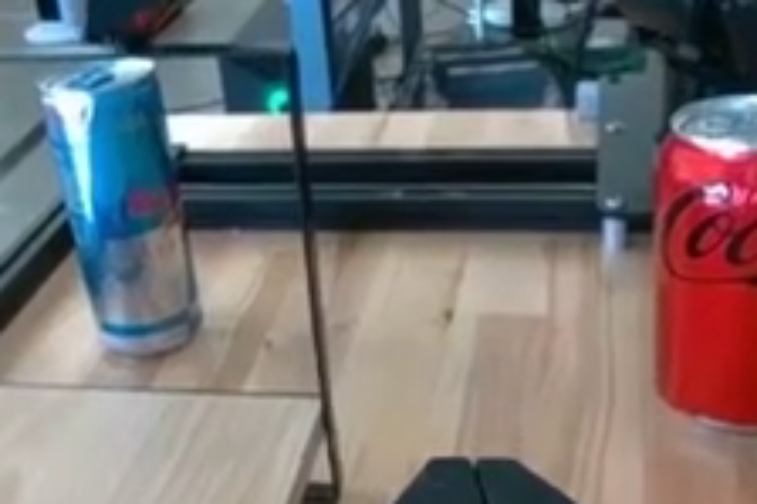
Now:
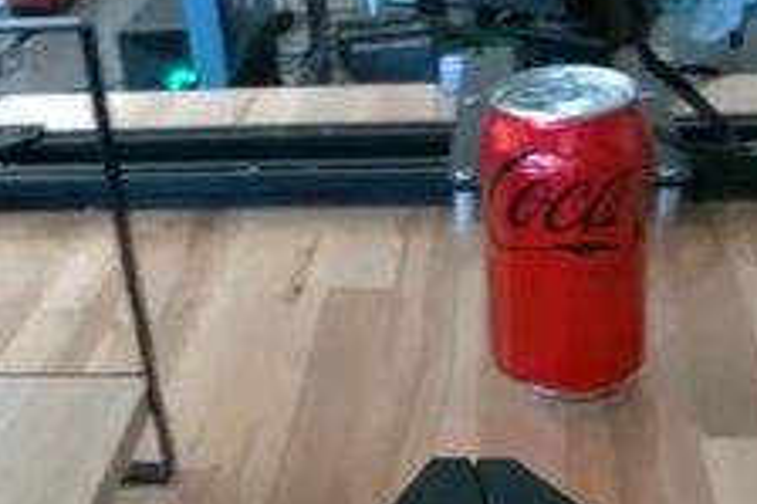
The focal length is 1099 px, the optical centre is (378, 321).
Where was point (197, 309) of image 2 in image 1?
[347, 332]
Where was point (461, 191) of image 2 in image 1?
[610, 219]
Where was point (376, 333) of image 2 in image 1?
[531, 359]
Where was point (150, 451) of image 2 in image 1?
[322, 472]
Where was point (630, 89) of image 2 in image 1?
out of view
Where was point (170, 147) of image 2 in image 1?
[310, 168]
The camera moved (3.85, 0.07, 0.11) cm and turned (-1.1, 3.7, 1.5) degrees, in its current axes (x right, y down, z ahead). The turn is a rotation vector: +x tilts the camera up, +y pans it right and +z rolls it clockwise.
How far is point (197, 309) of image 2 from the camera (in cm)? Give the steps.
Match in image 1: (347, 332)
Lens distortion: small
Corrected for the turn = (347, 332) rotated by (1.1, -3.7, -1.5) degrees = (276, 313)
Shift in x = 276 − 197 = 79 px
Pixels from centre = 276 − 378 = -102 px
Depth = (focal length × move right − pixels from centre × move ahead) / shift = (1099 × 3.85 − (-102) × 0.11) / 79 = (4231.15 − (-11.22)) / 79 = 4242.37 / 79 = 53.7 cm
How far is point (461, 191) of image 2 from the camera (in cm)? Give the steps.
Match in image 1: (610, 219)
Lens distortion: small
Corrected for the turn = (610, 219) rotated by (1.1, -3.7, -1.5) degrees = (534, 194)
Shift in x = 534 − 461 = 73 px
Pixels from centre = 534 − 378 = 156 px
Depth = (focal length × move right − pixels from centre × move ahead) / shift = (1099 × 3.85 − 156 × 0.11) / 73 = (4231.15 − 17.16) / 73 = 4213.99 / 73 = 57.7 cm
